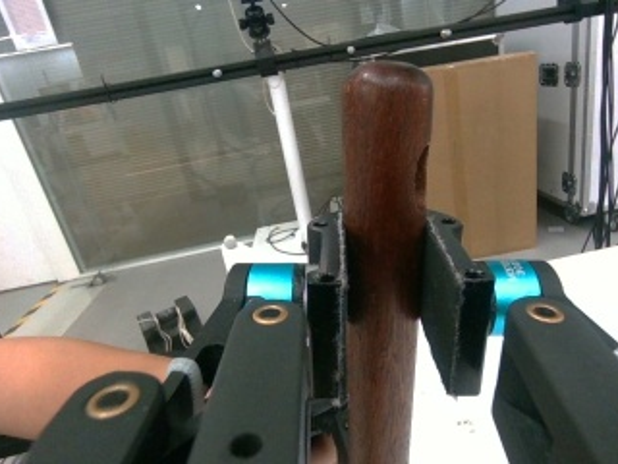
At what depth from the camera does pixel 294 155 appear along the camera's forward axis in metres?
2.126

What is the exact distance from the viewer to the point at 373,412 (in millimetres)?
117

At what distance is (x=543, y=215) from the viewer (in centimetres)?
225.5

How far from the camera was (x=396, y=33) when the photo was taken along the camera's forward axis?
103.6cm

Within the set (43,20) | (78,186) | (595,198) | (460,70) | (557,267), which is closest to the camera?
(557,267)

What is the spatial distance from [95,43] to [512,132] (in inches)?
84.21

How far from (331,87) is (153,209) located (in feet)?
4.195

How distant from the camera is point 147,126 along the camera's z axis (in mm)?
2440

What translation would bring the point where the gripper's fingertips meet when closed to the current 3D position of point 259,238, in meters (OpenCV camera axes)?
(-0.296, 0.032, 2.339)

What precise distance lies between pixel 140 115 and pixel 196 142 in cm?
33.0

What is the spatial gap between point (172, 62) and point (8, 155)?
1.052 metres

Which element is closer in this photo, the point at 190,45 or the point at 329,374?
the point at 329,374

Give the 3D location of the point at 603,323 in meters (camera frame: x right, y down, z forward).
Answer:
(0.331, 0.103, 0.447)

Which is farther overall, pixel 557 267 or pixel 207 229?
pixel 207 229

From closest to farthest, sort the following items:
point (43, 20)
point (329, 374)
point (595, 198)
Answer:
1. point (329, 374)
2. point (595, 198)
3. point (43, 20)

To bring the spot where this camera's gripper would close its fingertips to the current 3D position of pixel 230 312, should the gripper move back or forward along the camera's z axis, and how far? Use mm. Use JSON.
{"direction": "back", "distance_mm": 32}

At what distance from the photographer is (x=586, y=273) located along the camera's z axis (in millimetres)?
548

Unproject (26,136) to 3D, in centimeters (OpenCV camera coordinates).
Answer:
(-156.2, -53.1, 242.2)

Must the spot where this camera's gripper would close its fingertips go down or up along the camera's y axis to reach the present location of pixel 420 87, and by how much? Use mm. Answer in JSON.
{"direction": "up", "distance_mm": 34}

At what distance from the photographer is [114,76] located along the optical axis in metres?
2.315

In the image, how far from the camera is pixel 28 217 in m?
2.537

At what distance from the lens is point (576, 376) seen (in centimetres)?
5.3

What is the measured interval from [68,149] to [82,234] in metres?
0.510

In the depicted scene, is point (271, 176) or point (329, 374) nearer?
point (329, 374)

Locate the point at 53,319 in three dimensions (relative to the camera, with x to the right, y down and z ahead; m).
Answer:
(-1.305, 0.450, 2.231)

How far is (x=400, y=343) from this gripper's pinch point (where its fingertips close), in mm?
24

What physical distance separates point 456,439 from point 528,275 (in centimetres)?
33.6
